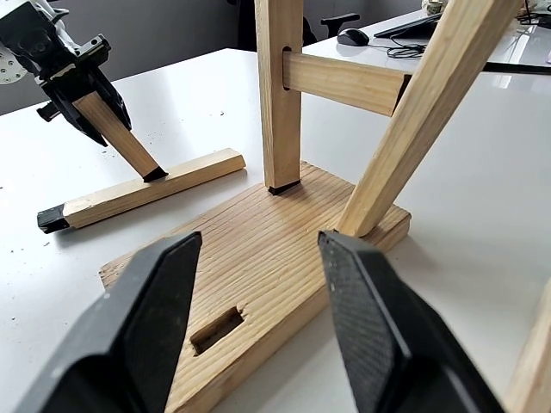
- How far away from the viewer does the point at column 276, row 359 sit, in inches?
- Approx. 6.8 inches
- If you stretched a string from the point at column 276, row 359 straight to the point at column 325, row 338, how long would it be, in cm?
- Approx. 3.6 centimetres
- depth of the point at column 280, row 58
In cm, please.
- Approx. 19.9 centimetres
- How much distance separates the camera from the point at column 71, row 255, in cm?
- Approx. 25.6 centimetres
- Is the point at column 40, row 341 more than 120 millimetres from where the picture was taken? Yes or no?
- Yes
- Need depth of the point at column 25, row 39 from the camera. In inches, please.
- Approx. 8.6 inches
